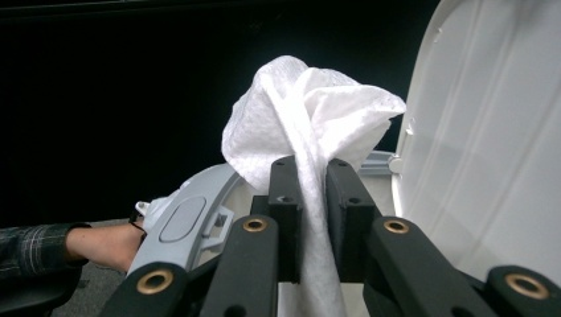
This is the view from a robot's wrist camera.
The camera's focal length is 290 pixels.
What's the distance between point (298, 46) and the tissue at (311, 119) (mm)? No need to be exact.

1013 millimetres

What's the distance between point (454, 285) and point (277, 213) (mm)? No need to be exact.

41 millimetres

What's the distance between point (23, 287) and point (220, 79) (mm)? No need to be exact.

829 millimetres

